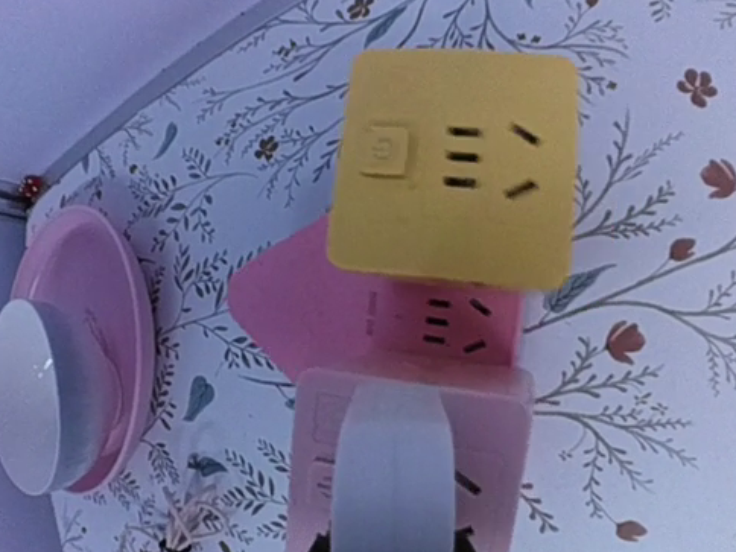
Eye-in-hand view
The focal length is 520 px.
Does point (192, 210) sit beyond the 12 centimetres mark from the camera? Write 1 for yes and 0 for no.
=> 1
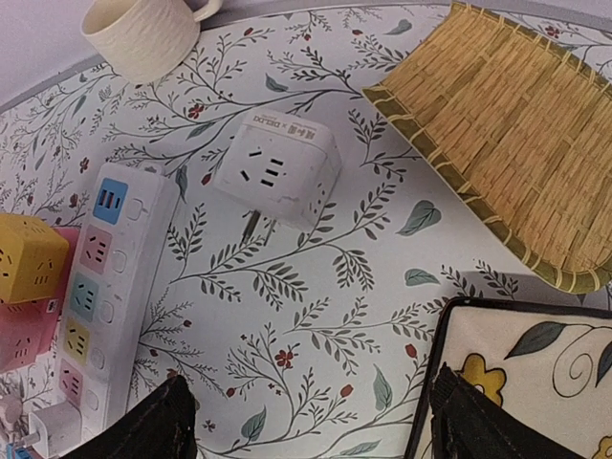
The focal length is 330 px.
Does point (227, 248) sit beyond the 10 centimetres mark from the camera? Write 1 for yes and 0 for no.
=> 1
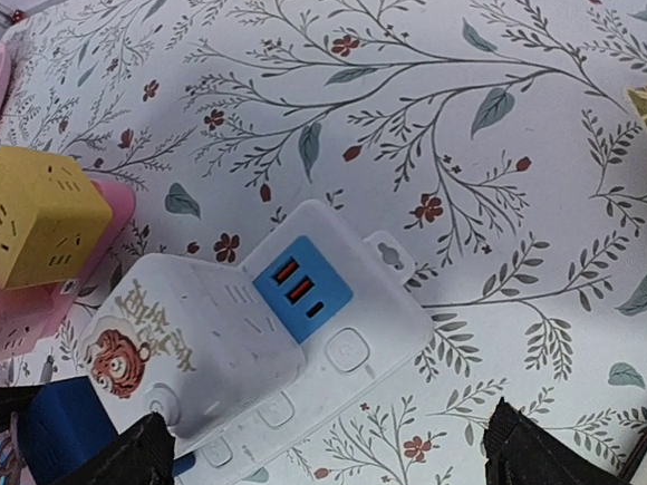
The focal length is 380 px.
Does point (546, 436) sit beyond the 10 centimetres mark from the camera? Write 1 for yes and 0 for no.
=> 0
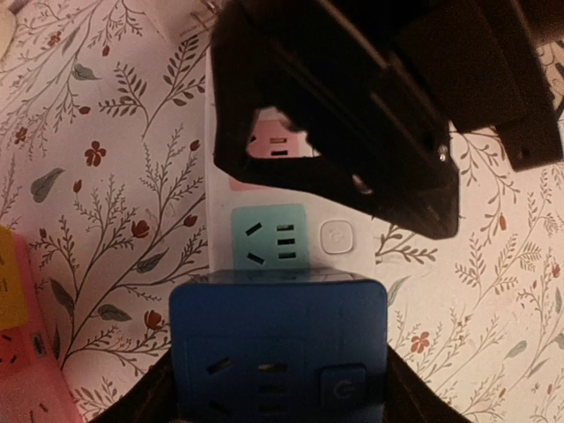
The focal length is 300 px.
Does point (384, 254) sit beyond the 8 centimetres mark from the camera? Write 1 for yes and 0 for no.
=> 1
